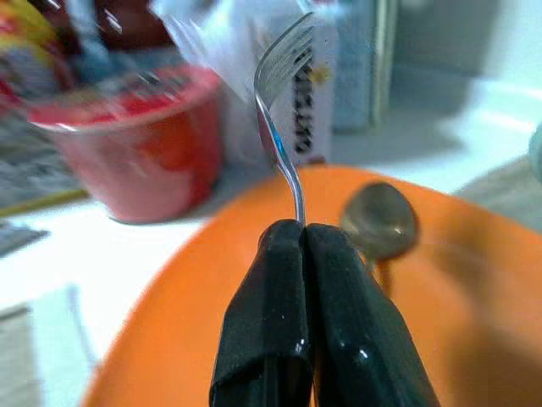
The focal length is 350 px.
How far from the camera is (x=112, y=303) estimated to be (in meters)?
0.198

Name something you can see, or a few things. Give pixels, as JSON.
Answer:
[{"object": "fork", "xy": [266, 80]}]

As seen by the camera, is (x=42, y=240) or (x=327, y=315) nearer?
(x=327, y=315)

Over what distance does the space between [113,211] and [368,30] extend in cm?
23.7

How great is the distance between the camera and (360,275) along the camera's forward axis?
68 millimetres

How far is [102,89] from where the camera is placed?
0.246 m

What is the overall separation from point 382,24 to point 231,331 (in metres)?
0.286

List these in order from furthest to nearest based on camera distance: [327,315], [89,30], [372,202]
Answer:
1. [89,30]
2. [372,202]
3. [327,315]

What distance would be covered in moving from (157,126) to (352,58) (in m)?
0.170

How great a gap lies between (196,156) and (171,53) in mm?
103

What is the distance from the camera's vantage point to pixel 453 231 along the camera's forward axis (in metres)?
0.189

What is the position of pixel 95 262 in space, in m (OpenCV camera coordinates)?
(-0.118, 0.039, 0.226)

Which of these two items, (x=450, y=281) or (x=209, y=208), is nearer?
(x=450, y=281)

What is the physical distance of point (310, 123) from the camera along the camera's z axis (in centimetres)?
24.5

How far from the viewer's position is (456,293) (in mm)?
160

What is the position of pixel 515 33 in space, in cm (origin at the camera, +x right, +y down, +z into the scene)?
(20.1, -14.0, 28.1)

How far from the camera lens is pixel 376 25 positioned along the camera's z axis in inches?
10.64

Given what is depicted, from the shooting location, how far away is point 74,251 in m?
0.236
